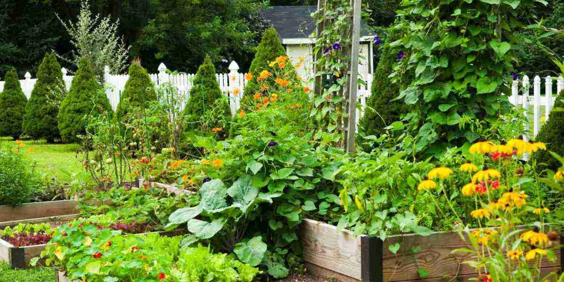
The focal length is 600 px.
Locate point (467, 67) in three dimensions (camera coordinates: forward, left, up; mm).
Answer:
(3799, -1184, 465)

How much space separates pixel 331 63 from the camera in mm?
5016

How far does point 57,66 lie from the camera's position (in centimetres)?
1336

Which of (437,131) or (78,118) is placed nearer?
(437,131)

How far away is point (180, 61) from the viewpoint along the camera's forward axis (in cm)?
2431

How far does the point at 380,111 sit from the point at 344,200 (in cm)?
359

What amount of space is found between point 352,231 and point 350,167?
0.36 m

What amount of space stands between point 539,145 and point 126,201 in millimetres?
3305

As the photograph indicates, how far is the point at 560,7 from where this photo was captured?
70.8 ft

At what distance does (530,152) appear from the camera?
2250mm

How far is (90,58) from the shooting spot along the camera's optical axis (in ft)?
53.7

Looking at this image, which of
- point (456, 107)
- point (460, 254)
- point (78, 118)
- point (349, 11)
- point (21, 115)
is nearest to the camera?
point (460, 254)

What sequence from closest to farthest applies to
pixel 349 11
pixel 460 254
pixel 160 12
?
pixel 460 254 < pixel 349 11 < pixel 160 12

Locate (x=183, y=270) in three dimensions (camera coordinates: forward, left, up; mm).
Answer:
(3148, 520, -686)

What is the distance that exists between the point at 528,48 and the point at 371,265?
19.6 metres

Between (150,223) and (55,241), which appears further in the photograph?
(150,223)

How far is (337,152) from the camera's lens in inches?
163

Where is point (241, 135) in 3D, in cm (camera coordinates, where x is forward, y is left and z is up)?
(385, 26, 3)

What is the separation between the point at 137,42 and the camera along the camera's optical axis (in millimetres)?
23578

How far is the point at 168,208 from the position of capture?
4180mm

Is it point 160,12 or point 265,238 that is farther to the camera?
point 160,12

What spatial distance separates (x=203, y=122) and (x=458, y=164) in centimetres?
385

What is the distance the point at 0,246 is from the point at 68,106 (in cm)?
788
